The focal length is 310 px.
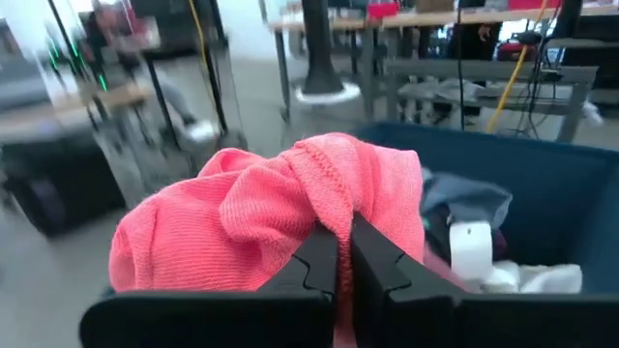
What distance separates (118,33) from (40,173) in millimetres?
1038

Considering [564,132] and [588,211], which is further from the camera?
[564,132]

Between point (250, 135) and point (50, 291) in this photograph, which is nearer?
point (50, 291)

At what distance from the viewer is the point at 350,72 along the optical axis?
2.92 meters

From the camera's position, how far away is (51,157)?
1.81m

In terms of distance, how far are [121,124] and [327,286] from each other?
2533mm

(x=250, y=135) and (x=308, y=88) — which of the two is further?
(x=250, y=135)

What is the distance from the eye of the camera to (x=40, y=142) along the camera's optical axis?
1.76 m

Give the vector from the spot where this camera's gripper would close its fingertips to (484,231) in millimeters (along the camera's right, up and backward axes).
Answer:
(139, -28, -160)

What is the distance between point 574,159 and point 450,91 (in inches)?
86.03

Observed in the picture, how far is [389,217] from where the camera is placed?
11.3 centimetres

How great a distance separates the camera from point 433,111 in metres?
2.86

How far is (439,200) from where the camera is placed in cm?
29.8

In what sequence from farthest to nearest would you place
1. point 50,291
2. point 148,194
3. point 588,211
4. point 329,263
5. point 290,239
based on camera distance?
point 148,194 → point 50,291 → point 588,211 → point 290,239 → point 329,263

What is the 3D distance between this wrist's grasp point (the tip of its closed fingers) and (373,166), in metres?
0.03

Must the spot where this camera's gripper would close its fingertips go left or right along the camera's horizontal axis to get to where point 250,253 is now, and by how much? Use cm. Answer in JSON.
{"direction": "left", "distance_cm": 3.1}

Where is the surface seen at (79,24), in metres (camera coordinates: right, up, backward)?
(-1.536, 1.007, -2.049)

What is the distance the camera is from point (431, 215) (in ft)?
0.97

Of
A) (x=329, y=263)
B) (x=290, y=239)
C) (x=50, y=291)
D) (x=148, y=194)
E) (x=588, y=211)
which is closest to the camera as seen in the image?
(x=329, y=263)

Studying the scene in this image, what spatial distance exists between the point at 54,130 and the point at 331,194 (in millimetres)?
2275

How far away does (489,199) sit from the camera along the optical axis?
0.927ft

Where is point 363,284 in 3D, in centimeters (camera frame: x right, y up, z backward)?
(1.3, -2.7, -7.9)

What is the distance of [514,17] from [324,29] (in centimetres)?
99.9

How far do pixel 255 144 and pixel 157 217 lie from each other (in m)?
2.82

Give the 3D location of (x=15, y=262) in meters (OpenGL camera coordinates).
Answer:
(-1.720, -0.498, -1.803)

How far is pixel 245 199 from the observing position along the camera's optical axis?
104 mm

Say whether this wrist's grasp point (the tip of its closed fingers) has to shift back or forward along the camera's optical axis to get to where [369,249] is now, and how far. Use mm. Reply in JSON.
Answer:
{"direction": "back", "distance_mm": 32}
